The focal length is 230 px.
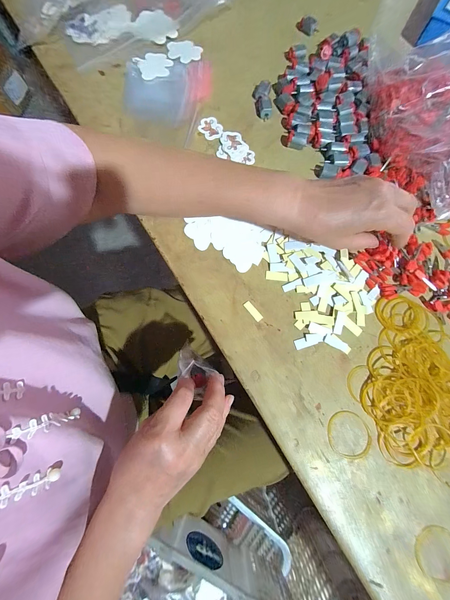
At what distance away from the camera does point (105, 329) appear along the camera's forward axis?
1.288 feet

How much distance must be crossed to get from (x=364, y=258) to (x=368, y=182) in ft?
0.37

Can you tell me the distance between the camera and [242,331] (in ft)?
0.95

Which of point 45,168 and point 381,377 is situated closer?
point 45,168

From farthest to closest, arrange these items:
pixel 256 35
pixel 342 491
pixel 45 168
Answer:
pixel 256 35
pixel 342 491
pixel 45 168

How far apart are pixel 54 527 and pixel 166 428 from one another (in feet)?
0.44

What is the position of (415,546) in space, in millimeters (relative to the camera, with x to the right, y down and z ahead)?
(194, 250, 235)

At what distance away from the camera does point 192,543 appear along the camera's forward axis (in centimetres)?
49.8

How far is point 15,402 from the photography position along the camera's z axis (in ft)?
0.70

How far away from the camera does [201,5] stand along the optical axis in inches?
16.30

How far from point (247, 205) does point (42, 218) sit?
0.21 metres

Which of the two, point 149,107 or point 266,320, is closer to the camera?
point 266,320

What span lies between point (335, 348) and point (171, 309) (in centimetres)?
25.8

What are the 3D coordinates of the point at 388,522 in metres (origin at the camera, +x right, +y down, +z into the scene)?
(0.171, 0.232, 0.241)

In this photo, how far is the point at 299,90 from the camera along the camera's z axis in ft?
1.19

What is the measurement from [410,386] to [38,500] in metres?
0.39

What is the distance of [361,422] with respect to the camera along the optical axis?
0.27 metres

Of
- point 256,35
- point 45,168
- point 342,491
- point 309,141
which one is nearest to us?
point 45,168

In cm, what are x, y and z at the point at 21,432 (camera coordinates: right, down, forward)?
(-17.2, 11.2, 19.6)

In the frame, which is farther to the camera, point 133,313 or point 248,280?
point 133,313

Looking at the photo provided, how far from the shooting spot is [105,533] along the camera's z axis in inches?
8.10

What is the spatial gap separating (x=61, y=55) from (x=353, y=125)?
0.49 m

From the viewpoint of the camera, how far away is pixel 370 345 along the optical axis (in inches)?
11.33
